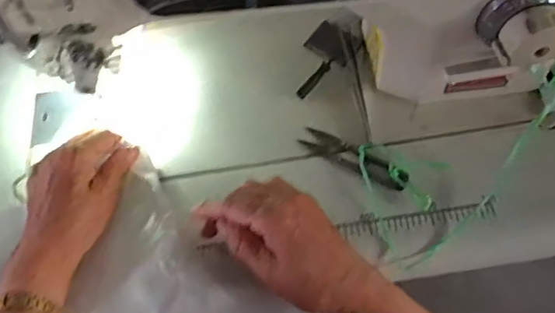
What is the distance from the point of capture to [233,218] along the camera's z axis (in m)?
0.39

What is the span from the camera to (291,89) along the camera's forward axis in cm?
48.3

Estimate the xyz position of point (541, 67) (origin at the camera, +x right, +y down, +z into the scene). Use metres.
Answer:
(0.191, -0.065, 0.392)

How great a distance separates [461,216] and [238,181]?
0.600 ft

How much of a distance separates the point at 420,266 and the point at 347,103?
0.508 ft

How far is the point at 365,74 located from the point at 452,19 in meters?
0.13

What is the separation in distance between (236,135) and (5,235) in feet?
0.67

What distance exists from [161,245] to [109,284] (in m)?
0.06

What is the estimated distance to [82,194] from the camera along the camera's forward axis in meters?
0.40

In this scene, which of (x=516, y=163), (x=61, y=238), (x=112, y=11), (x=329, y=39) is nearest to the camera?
(x=112, y=11)

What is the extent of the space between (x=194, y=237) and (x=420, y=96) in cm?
22.7

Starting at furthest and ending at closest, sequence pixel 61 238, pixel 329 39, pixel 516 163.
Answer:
pixel 329 39 → pixel 516 163 → pixel 61 238

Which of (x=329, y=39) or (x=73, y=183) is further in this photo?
(x=329, y=39)

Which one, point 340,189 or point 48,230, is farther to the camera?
point 340,189

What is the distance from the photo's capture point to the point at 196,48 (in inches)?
20.93

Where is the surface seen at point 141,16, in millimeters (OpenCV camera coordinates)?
(-89, -91, 354)

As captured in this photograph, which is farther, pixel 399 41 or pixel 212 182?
pixel 212 182

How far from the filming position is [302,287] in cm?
37.6

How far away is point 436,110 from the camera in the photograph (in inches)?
18.51

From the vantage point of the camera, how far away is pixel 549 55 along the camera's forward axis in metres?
0.38

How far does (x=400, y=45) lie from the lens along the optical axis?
41.1cm

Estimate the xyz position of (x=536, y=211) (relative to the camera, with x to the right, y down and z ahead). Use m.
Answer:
(0.210, 0.044, 0.438)

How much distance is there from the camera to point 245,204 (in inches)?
14.99
